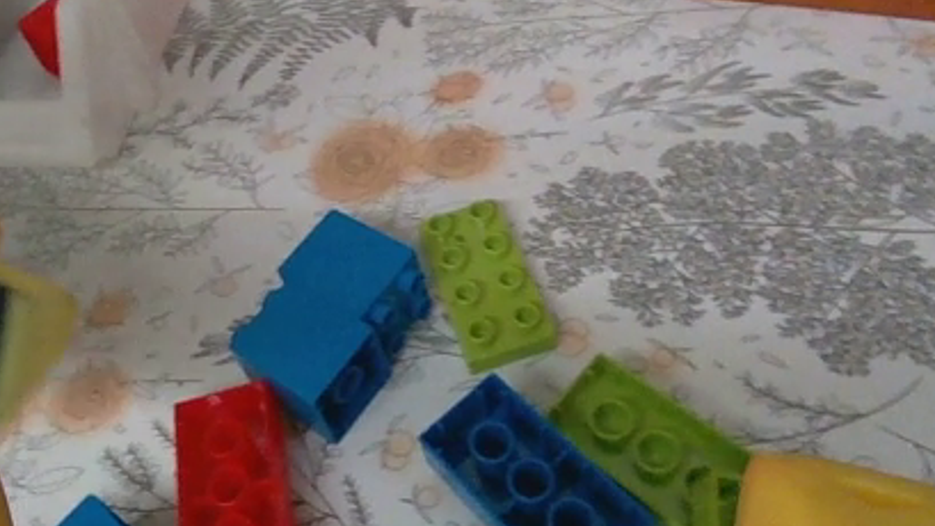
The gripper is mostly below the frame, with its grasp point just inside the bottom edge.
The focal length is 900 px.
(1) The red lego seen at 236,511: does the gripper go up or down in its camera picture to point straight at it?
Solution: down
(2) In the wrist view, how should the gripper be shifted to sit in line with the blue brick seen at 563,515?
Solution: right by 56 millimetres, down by 122 millimetres
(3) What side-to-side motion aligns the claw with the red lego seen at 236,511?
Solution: left by 38 millimetres
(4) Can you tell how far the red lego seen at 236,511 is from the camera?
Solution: 268 millimetres
